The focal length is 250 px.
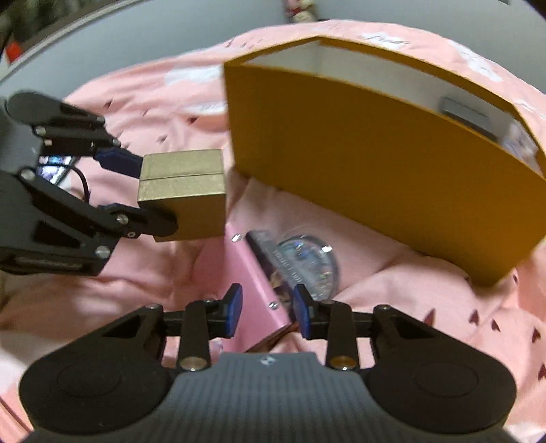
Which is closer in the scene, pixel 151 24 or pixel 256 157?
pixel 256 157

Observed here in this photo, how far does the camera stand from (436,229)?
0.548 feet

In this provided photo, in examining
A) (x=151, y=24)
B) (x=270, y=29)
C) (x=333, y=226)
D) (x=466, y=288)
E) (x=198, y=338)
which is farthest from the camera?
(x=151, y=24)

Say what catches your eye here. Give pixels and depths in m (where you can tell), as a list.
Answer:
- container (375, 170): 0.168 m
- clear domed packet (307, 264)

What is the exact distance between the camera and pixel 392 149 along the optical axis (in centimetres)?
14.8

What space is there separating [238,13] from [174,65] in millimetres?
1541

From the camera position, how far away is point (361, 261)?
204 millimetres

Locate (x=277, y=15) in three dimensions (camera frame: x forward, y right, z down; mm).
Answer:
(1563, 75, -1774)

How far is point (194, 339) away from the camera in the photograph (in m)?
0.07

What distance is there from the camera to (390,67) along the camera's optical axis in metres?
0.26

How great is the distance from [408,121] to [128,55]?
1.47m

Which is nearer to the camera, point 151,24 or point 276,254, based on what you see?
point 276,254

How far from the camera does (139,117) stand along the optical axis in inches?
10.34

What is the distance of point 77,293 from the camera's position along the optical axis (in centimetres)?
16.6

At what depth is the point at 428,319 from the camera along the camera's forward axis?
0.15m

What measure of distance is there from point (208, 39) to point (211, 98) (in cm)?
144.8

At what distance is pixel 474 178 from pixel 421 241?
77 millimetres

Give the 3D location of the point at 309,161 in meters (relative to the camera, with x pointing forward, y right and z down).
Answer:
(0.199, 0.033, -0.054)
